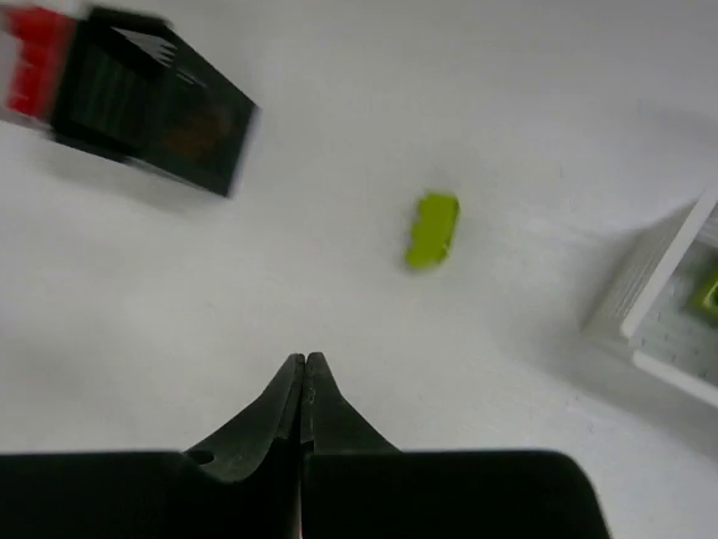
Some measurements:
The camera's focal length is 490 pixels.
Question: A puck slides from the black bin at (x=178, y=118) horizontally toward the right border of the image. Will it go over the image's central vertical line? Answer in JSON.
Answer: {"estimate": "yes"}

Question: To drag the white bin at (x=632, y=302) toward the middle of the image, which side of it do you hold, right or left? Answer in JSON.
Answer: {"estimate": "left"}

